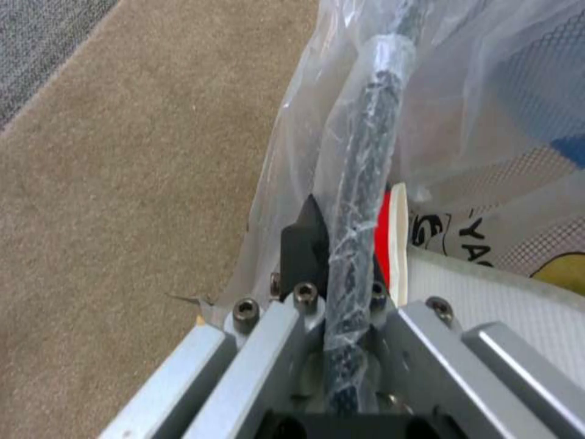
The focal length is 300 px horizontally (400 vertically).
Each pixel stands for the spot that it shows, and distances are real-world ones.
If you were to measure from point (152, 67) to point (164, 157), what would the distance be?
0.104 m

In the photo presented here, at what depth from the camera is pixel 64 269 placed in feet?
1.026

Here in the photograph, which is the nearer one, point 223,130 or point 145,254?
point 145,254

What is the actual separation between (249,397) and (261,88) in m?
0.398

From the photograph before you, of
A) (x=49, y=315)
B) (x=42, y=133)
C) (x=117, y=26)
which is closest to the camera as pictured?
(x=49, y=315)

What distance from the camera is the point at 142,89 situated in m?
0.382

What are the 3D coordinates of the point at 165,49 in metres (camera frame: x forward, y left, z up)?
(0.408, 0.174, 0.175)

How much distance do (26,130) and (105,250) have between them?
0.142m

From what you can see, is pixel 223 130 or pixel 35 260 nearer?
pixel 35 260

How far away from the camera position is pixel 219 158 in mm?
381

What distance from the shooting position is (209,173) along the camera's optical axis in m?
0.372

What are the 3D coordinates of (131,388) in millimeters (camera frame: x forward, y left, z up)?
(307, 167, -132)

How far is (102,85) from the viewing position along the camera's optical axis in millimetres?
373

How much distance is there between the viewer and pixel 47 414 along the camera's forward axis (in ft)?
0.940

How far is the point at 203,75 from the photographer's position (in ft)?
1.345

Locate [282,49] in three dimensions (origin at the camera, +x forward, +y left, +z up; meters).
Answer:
(0.457, 0.015, 0.195)

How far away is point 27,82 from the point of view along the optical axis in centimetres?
40.0

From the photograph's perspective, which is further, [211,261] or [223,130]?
[223,130]

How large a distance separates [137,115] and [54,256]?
0.496 ft

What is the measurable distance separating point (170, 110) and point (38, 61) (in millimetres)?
208

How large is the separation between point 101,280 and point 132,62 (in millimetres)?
217

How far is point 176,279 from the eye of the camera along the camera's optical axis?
337 mm

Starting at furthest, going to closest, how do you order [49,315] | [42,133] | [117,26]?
[117,26]
[42,133]
[49,315]
